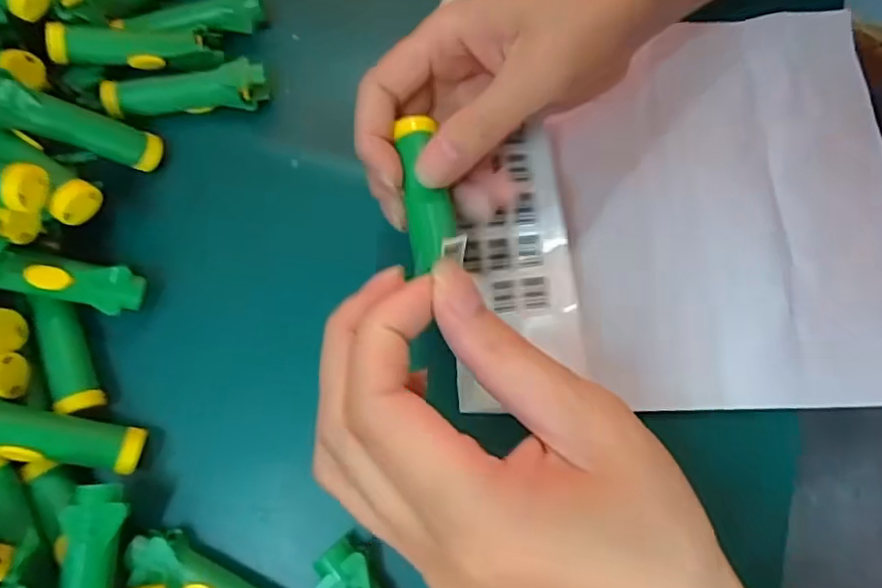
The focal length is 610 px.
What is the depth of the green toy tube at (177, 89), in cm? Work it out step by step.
Endpoints: (98, 96), (269, 83)
Actual size ≈ 9.0 cm
Size in pixels = √((269 − 98)² + (96 − 83)²) = 171 px
Distance = focal length × actual size / size in pixels = 610 × 9.0 / 171 = 32.1 cm
